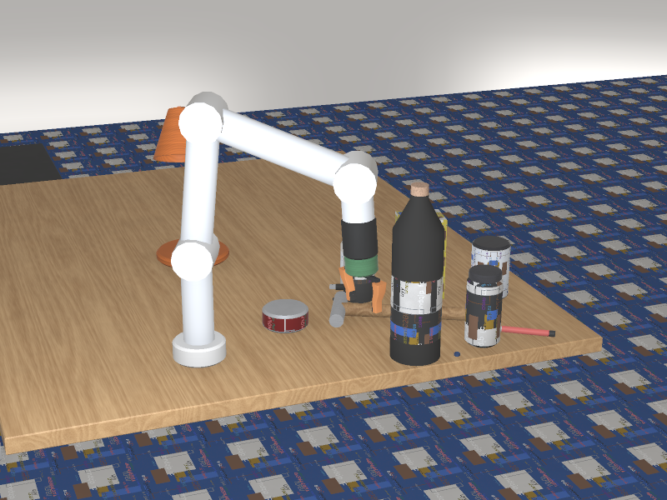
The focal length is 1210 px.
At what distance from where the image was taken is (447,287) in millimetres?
2403

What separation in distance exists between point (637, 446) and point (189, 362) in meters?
1.709

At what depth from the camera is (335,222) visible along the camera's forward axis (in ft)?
9.048

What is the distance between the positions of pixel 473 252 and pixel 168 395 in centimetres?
68.4

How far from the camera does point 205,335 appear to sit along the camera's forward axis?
206.1 centimetres

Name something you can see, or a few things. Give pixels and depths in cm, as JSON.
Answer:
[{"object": "can", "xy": [285, 316], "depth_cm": 218.2}, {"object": "marker", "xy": [528, 331], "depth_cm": 218.7}]

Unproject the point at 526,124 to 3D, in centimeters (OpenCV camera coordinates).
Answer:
(104.3, -67.8, 655.3)

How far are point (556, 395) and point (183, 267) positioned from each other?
6.216ft

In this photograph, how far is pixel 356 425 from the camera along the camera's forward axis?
135.32 inches

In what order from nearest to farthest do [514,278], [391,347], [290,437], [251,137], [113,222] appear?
[251,137]
[391,347]
[514,278]
[113,222]
[290,437]

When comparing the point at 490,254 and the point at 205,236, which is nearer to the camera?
the point at 205,236

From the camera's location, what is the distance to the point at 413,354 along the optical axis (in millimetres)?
2065

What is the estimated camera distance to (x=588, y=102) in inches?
276.19

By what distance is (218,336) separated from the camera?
2099mm

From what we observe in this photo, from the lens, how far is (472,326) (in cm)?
212.8

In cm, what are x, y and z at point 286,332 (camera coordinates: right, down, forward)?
(-8.5, 15.0, 219.3)

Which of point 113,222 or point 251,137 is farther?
point 113,222

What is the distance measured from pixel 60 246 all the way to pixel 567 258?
254.3cm
